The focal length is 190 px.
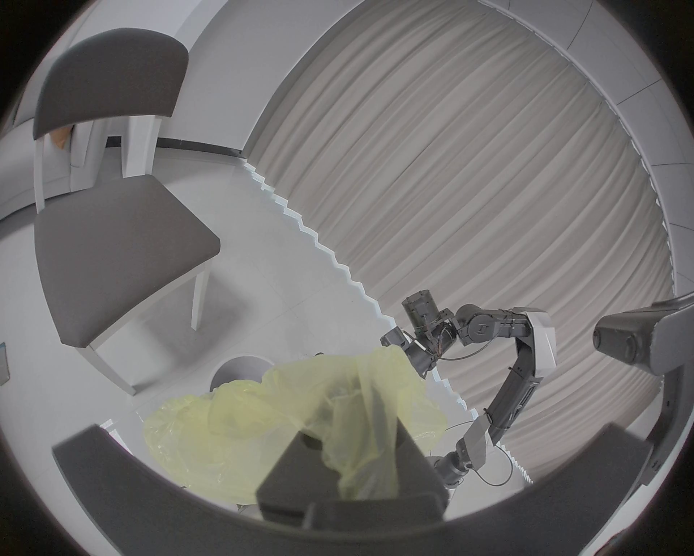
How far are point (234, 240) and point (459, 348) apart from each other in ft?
5.724

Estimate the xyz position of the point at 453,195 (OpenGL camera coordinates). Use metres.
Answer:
(0.728, 0.564, -1.096)

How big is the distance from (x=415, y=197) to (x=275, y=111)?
5.176ft

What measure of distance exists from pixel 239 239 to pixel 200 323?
612 mm

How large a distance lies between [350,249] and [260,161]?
1.292 metres

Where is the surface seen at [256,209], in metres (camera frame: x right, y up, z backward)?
(-0.706, 0.547, -1.337)

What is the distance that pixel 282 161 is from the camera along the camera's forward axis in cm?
149.0

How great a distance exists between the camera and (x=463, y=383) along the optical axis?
1323 mm

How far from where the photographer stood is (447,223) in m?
1.135

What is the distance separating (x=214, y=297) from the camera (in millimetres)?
716

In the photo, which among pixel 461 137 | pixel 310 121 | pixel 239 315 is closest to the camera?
pixel 239 315

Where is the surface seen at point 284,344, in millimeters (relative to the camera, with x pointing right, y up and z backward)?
(-284, -303, -810)

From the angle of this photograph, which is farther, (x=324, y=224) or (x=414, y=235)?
(x=324, y=224)

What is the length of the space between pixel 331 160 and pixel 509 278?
1.588m

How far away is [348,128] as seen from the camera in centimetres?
119.3

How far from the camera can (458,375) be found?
4.376ft

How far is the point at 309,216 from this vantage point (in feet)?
5.041

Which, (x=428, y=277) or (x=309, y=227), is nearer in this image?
(x=428, y=277)

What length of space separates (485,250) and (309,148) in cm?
156.6

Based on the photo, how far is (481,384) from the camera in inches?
48.93

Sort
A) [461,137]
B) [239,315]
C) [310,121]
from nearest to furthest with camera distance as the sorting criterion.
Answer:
1. [239,315]
2. [461,137]
3. [310,121]

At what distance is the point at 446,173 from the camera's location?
107.8 centimetres
